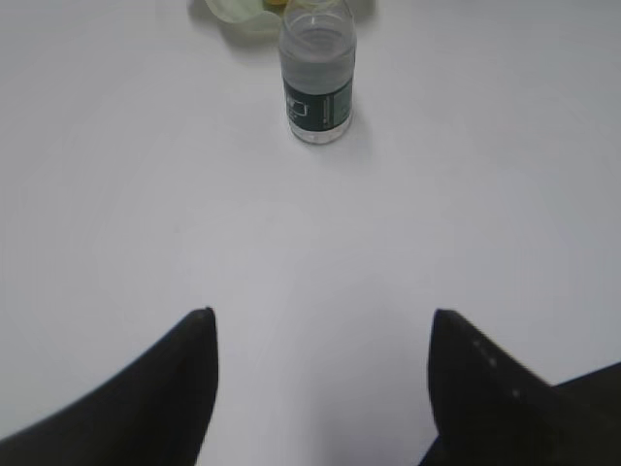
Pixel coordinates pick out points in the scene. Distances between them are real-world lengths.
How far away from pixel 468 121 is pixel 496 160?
0.150ft

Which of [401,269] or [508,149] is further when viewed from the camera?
[508,149]

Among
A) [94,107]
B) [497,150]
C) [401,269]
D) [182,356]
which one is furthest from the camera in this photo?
[94,107]

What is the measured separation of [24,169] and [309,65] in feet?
0.925

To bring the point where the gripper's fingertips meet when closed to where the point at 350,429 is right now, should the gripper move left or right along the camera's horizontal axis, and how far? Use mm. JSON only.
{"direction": "right", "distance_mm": 26}

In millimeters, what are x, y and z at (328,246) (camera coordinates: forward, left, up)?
(396, -15, -25)

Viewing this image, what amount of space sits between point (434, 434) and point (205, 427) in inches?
10.70

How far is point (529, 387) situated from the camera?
3.22 inches

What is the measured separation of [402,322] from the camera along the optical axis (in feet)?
1.209

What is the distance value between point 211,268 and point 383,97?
8.90 inches

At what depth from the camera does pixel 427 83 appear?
0.459 meters

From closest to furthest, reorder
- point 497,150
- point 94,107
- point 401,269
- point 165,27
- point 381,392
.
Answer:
point 381,392 → point 401,269 → point 497,150 → point 94,107 → point 165,27

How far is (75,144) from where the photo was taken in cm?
44.6

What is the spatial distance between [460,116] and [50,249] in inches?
14.90

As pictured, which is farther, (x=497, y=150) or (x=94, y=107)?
(x=94, y=107)

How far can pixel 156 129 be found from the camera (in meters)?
0.450

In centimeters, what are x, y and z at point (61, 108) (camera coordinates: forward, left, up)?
(46.4, 23.9, 10.4)

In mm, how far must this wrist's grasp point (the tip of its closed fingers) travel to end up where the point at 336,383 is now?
249

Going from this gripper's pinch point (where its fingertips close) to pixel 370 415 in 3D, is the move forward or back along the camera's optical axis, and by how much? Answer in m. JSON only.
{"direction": "forward", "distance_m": 0.223}

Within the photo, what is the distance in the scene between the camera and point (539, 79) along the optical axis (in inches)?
17.99

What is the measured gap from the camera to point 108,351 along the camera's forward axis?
368 mm

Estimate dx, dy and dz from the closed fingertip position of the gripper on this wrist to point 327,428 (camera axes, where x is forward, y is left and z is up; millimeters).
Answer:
(220, -9, -115)

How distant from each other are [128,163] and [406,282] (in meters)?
0.268

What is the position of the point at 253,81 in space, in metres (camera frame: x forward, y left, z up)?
(0.468, 0.055, 0.132)

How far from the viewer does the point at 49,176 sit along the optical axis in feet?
1.422

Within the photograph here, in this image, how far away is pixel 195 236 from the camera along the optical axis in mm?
405

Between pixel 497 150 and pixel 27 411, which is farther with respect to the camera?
pixel 497 150
